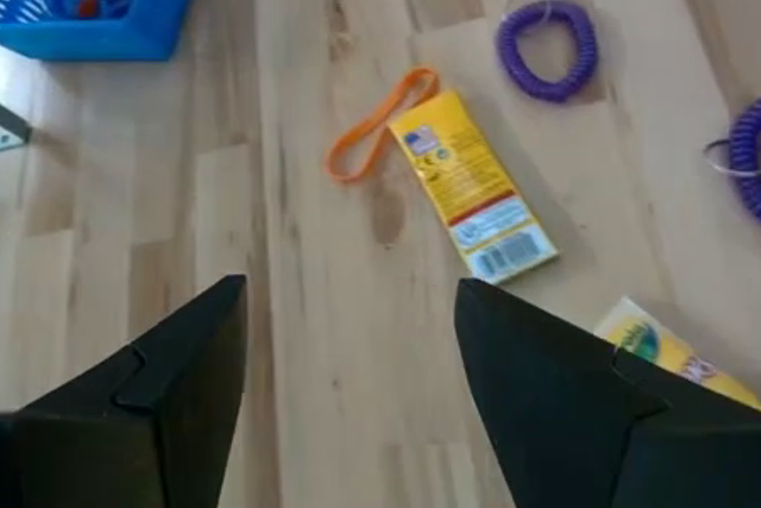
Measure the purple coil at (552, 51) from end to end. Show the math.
Actual size ≈ 4.6 cm
Endpoints: (498, 51), (597, 51)
Size in the image = 597 - 498 = 99 px
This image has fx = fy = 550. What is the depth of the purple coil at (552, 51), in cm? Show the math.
Distance = focal length * actual size / size in the image = 550 * 4.6 / 99 = 25.6 cm
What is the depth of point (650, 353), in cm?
20.9
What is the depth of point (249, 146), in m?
0.321
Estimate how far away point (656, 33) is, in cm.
26.1
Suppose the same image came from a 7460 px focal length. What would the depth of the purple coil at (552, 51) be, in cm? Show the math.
Distance = focal length * actual size / size in the image = 7460 * 4.6 / 99 = 346.6 cm
